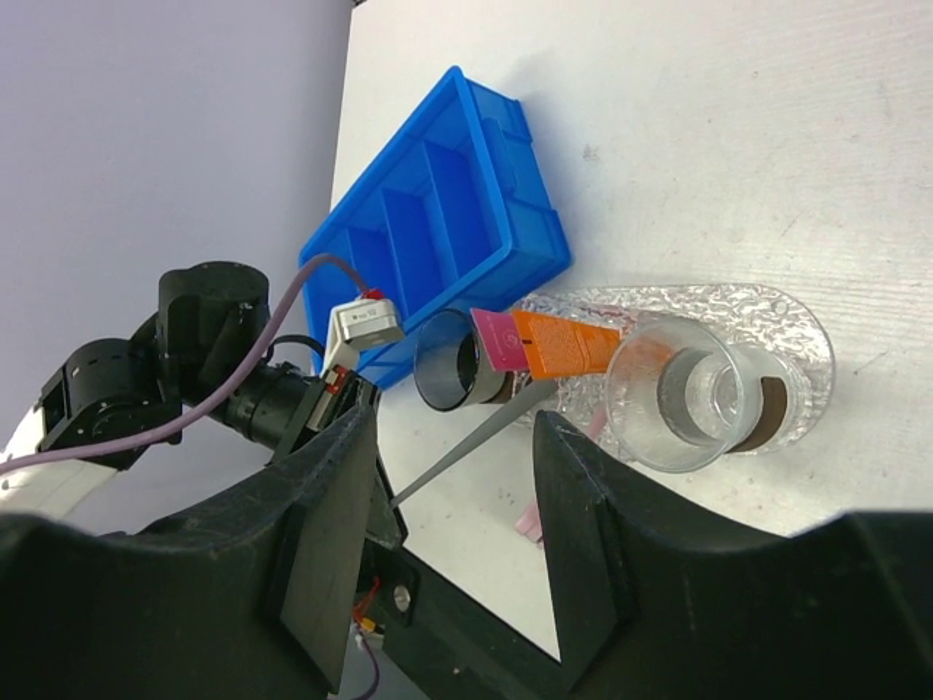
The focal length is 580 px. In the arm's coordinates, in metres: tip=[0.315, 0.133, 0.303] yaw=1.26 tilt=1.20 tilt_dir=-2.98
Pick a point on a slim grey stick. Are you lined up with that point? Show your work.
Slim grey stick: at (535, 393)
Where the gripper would land, going straight down: (836, 415)
Error right in the picture ≈ -0.217 m
Error up in the picture ≈ 0.018 m
Picture right, in the arm's axes = (cos(yaw), sin(yaw)) = (cos(1.26), sin(1.26)) = (0.306, 0.952)
Picture up, in the arm's axes = (-sin(yaw), cos(yaw)) = (-0.952, 0.306)
Move = error right × picture right + error up × picture up = -0.217 × (0.306, 0.952) + 0.018 × (-0.952, 0.306) = (-0.084, -0.201) m
Target = tip + move = (0.315, 0.133) + (-0.084, -0.201) = (0.231, -0.068) m
Length of the move = √((-0.084)² + (-0.201)²) = 0.218 m
Lined up (within 0.02 m)? 0.218 ≥ 0.02, so no
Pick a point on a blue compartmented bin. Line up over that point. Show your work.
Blue compartmented bin: at (448, 225)
Where the gripper would land, going straight down: (836, 415)
Error right in the picture ≈ -0.300 m
Error up in the picture ≈ 0.180 m
Picture right, in the arm's axes = (cos(yaw), sin(yaw)) = (cos(1.26), sin(1.26)) = (0.306, 0.952)
Picture up, in the arm's axes = (-sin(yaw), cos(yaw)) = (-0.952, 0.306)
Move = error right × picture right + error up × picture up = -0.300 × (0.306, 0.952) + 0.180 × (-0.952, 0.306) = (-0.263, -0.231) m
Target = tip + move = (0.315, 0.133) + (-0.263, -0.231) = (0.052, -0.098) m
Length of the move = √((-0.263)² + (-0.231)²) = 0.350 m
Already lined up (within 0.02 m)? 0.350 ≥ 0.02, so no
